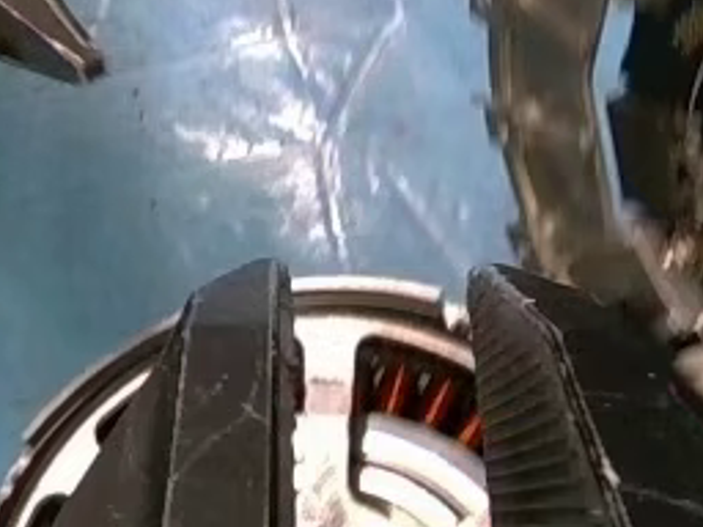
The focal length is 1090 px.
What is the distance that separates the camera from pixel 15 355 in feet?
0.613

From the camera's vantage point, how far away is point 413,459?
122mm

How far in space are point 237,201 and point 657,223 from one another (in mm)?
98

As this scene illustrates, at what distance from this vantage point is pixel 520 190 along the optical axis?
13.5 centimetres

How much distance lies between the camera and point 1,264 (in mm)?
198

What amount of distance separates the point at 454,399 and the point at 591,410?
5.1cm

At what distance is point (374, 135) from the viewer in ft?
0.694

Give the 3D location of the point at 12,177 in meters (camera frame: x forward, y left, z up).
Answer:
(0.210, 0.067, 0.017)

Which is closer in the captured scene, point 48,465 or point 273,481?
point 273,481

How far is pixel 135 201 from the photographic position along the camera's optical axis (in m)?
0.206

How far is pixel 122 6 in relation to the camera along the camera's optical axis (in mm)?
238

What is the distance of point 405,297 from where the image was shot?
136mm

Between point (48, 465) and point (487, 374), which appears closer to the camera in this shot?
point (487, 374)

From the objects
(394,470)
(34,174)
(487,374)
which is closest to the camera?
(487,374)

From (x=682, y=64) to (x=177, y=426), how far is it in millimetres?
68

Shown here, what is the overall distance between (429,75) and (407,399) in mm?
107

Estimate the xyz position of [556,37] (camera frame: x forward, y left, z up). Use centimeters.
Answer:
(12.1, -2.2, 2.5)

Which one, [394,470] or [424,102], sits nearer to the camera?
[394,470]

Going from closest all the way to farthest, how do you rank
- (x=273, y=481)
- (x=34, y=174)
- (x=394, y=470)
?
(x=273, y=481) → (x=394, y=470) → (x=34, y=174)

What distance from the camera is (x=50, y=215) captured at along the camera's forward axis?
20.4 cm

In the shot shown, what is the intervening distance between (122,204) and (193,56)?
0.135 feet

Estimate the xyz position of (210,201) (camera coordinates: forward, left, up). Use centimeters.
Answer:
(20.5, 2.7, 1.2)
